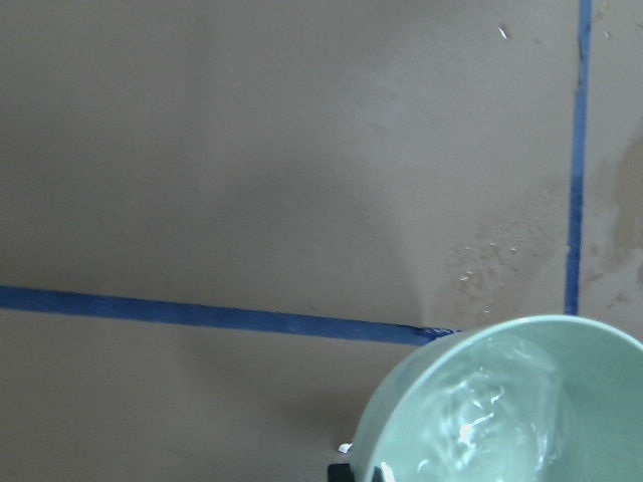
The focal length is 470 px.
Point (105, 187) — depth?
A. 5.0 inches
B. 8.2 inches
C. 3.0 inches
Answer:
B
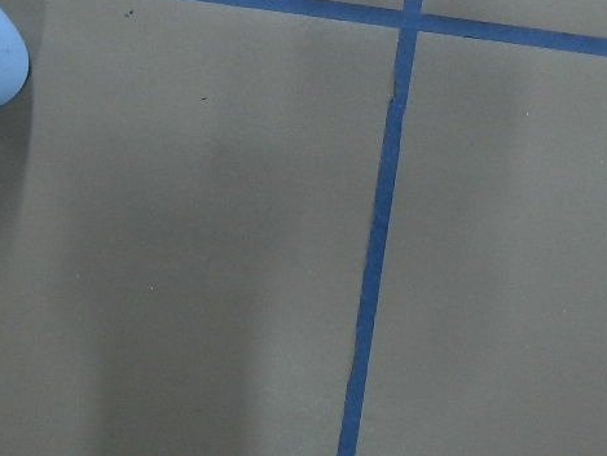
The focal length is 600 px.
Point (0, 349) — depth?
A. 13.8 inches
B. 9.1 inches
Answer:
A
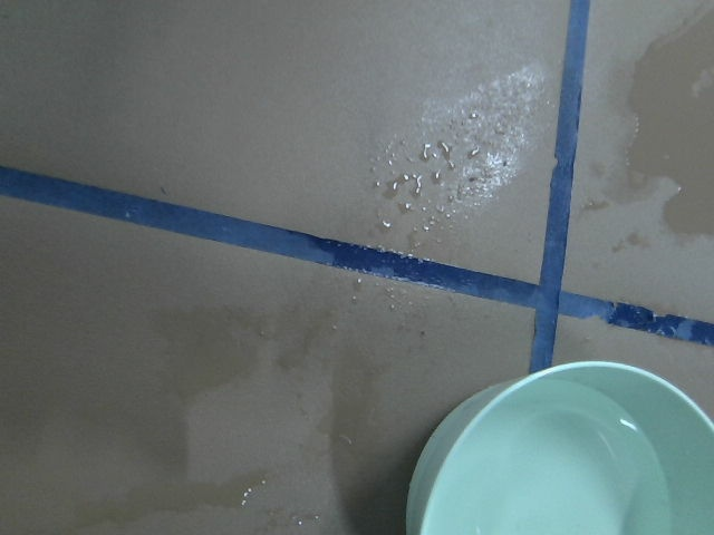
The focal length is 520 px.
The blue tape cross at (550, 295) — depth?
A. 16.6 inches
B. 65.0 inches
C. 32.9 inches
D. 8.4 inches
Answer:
D
